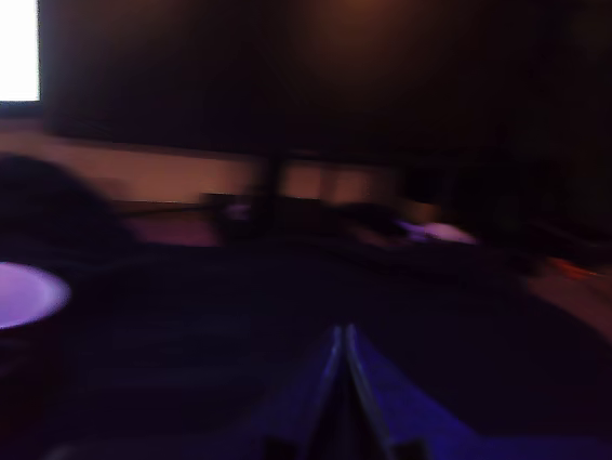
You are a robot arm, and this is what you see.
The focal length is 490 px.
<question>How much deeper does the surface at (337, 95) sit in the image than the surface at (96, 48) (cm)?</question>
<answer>10.9 cm</answer>
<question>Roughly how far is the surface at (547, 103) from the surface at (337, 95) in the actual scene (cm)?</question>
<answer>34.9 cm</answer>
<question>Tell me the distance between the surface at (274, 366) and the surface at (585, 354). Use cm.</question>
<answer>30.2 cm</answer>
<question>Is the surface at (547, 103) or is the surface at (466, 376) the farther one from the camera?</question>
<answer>the surface at (547, 103)</answer>
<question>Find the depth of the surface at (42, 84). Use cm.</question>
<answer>50.2 cm</answer>
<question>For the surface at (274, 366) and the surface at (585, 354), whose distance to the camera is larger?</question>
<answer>the surface at (585, 354)</answer>
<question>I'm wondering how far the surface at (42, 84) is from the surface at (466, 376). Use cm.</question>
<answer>48.9 cm</answer>
